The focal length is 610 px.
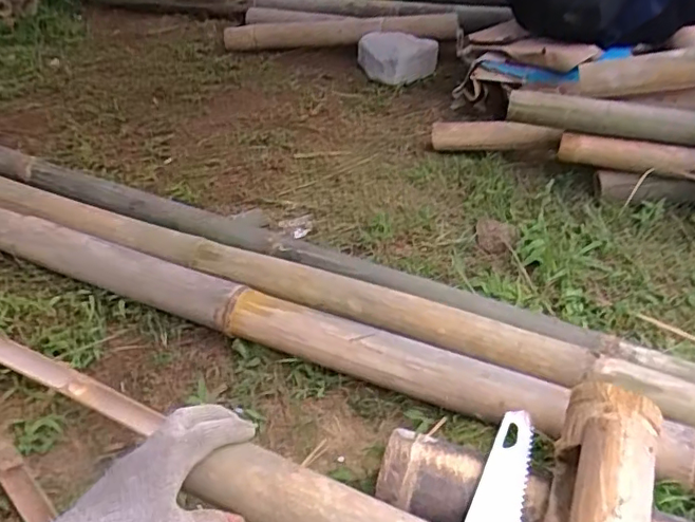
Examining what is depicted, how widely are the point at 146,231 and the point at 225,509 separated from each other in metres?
0.641

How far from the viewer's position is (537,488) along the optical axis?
25.42 inches

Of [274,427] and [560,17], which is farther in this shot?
[560,17]

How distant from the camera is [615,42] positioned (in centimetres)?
130.0

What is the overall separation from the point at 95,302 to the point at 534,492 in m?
0.728

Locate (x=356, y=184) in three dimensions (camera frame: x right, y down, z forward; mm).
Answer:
(19, -159, 1257)

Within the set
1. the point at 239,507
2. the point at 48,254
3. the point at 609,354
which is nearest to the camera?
the point at 239,507

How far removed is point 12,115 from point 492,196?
1.203 m

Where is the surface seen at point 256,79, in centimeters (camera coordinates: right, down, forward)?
(-25.1, -49.8, 166.7)

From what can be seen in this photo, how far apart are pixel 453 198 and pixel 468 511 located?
0.703 meters

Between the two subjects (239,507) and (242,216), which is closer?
(239,507)

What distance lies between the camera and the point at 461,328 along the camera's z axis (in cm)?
84.5

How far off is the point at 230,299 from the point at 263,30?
1199 millimetres

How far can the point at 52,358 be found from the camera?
2.981 ft

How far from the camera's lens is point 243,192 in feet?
4.147

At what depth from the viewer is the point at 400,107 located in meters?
1.528

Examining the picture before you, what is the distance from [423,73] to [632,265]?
847 millimetres

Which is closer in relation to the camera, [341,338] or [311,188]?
[341,338]

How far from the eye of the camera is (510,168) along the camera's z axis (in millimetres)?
1252

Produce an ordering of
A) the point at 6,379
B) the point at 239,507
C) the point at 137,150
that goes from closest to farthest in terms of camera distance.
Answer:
the point at 239,507 < the point at 6,379 < the point at 137,150

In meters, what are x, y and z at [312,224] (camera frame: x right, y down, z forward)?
(-0.068, -0.070, 1.168)

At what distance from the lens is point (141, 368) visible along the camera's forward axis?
93.1 centimetres

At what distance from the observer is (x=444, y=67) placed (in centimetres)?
170.1
